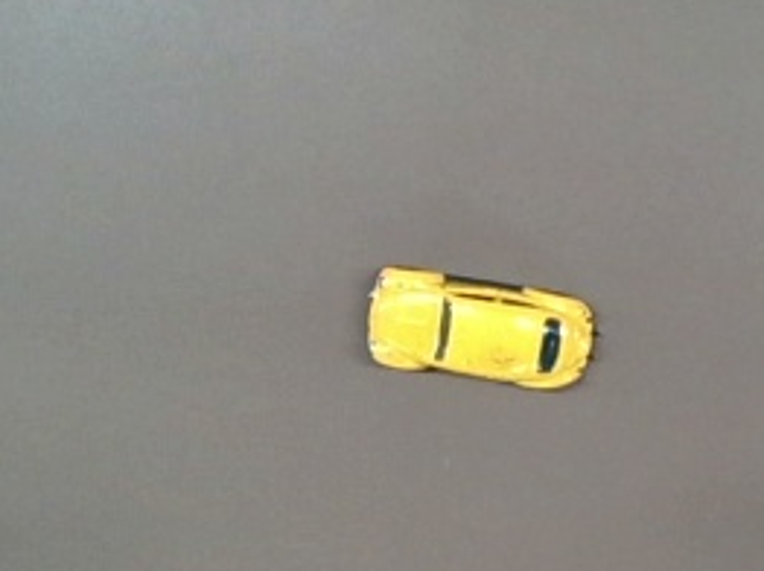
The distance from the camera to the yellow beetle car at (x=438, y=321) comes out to 21 inches.
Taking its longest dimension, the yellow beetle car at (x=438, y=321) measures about 4 inches.
